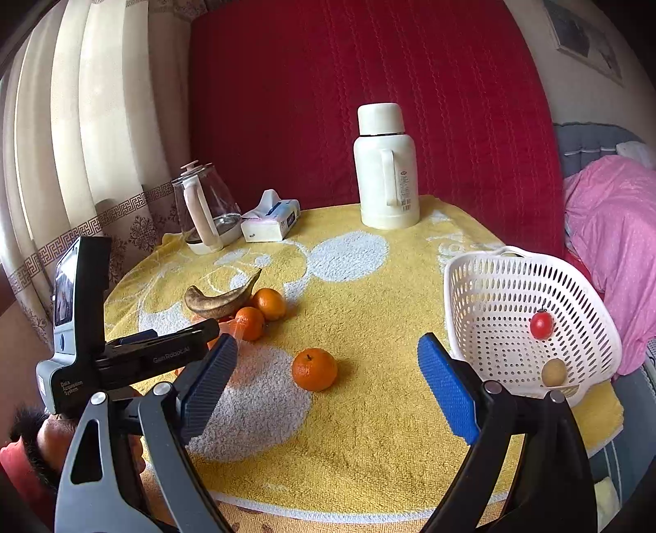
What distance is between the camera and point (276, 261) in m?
0.418

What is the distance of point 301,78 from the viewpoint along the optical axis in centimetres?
83.9

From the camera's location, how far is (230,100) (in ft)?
3.015

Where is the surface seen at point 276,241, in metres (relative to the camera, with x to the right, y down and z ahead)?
(-0.100, -0.057, 0.510)

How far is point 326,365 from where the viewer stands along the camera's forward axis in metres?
0.202

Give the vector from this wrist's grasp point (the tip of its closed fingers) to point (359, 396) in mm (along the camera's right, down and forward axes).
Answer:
(29, 74, 68)

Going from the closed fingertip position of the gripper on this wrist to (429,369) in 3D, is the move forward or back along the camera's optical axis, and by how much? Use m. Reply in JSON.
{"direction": "back", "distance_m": 0.031}

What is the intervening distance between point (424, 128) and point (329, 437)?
102.5 centimetres

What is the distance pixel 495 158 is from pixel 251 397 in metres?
1.104

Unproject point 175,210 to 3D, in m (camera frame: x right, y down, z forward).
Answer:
(-0.638, -0.250, 0.920)

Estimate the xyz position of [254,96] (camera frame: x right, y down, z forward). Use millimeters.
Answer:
(-312, -765, 896)

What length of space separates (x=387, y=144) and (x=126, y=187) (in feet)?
2.841

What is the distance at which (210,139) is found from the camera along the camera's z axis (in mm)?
1002

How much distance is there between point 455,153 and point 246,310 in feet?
3.141

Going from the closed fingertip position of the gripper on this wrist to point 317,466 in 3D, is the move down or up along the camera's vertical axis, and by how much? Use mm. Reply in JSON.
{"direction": "down", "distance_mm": 109}

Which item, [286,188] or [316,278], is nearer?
[316,278]

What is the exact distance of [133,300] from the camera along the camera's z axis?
1.312ft

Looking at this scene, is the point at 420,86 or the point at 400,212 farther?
the point at 420,86

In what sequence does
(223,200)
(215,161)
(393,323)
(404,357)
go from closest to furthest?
(404,357) → (393,323) → (223,200) → (215,161)

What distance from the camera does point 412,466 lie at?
13.1 cm

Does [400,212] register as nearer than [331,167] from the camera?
Yes

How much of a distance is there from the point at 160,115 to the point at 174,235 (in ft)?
2.219

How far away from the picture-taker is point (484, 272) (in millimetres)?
224

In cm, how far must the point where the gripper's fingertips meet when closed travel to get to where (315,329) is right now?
15.6

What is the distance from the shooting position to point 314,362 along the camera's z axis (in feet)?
0.661

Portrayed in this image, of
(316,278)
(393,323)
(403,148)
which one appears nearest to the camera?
(393,323)

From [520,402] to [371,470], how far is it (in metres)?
0.127
